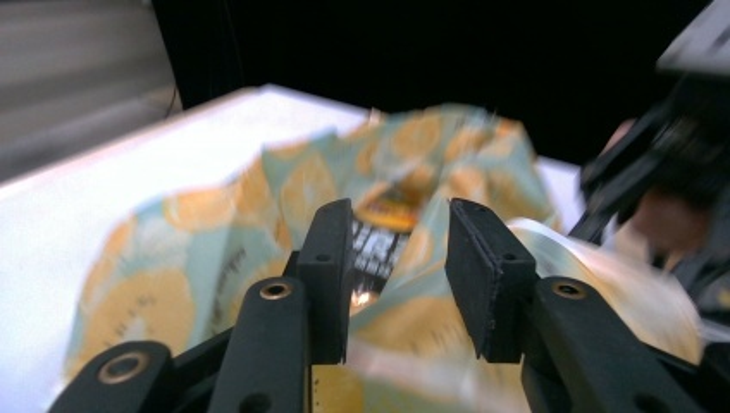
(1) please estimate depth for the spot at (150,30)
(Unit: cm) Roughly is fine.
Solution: 158
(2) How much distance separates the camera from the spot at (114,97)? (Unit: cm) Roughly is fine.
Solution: 151
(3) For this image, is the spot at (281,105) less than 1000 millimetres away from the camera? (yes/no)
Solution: Yes.
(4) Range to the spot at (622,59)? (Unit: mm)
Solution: 981
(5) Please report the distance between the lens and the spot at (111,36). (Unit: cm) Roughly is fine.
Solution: 143
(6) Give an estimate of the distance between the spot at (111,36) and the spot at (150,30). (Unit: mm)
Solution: 185
